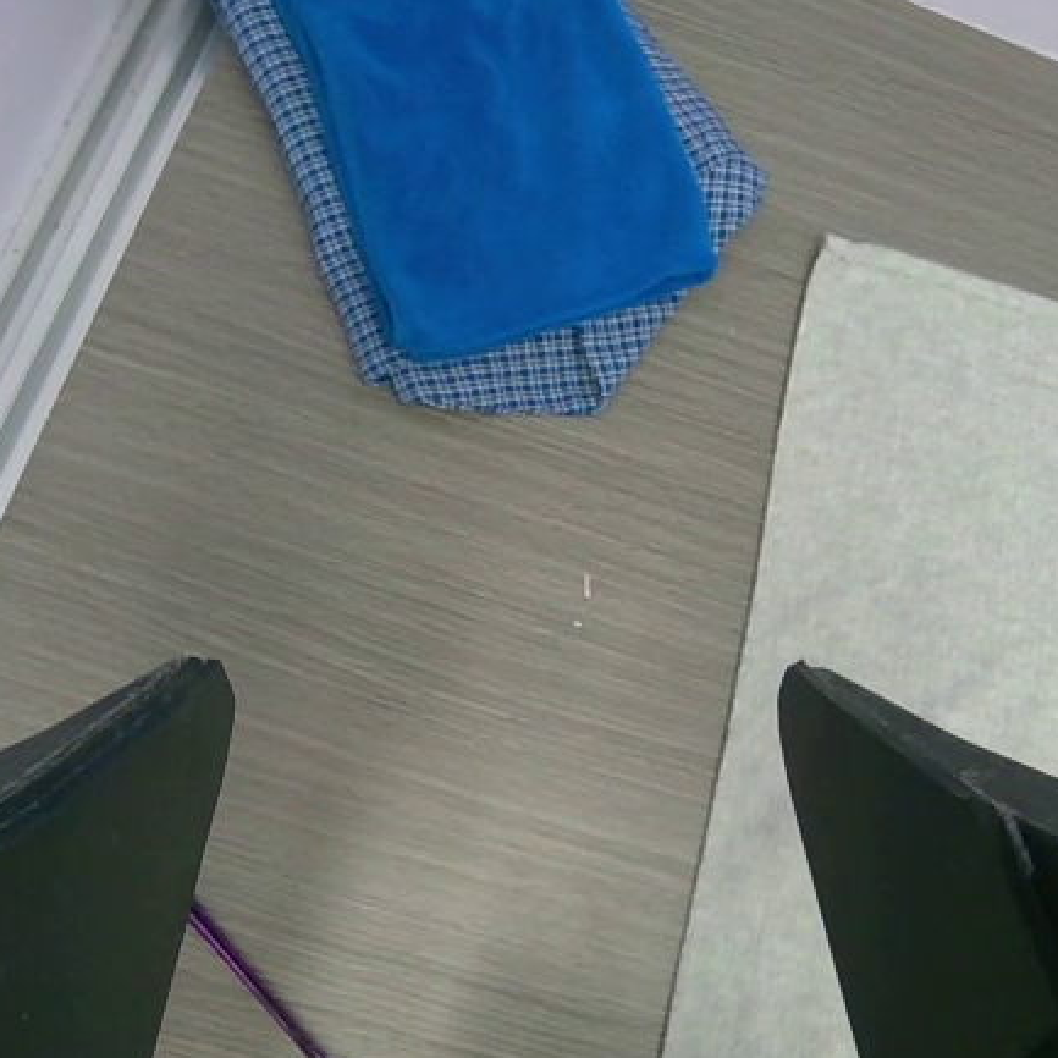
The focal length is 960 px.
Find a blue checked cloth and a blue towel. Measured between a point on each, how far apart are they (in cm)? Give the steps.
Blue checked cloth: pixel (563, 372), depth ≈ 43.3 cm
Blue towel: pixel (514, 172), depth ≈ 42.4 cm
Offset in the image plane ≈ 9.0 cm
Depth offset = 43.3 - 42.4 = 0.9 cm
Total distance = √(offset in the image plane² + depth offset²) = √(9.0² + 0.9²) = 9.0 cm
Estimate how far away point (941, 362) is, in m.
0.47
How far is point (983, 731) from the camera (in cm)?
43.9
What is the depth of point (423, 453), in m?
0.43
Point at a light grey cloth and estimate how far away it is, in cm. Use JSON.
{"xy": [1037, 536], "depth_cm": 46.3}
